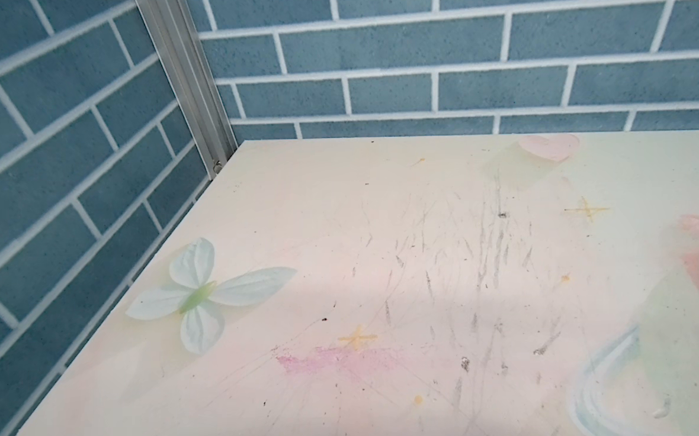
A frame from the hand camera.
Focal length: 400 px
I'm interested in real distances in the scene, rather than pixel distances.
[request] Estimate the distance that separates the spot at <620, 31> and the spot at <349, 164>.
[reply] Around 254 mm, point to point.
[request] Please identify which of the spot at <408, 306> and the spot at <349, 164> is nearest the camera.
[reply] The spot at <408, 306>, it seems.
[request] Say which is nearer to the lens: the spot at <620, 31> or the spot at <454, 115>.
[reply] Should be the spot at <620, 31>.
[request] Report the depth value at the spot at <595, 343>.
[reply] Depth: 203 mm.
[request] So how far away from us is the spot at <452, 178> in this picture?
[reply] The camera is 353 mm from the spot at <452, 178>.
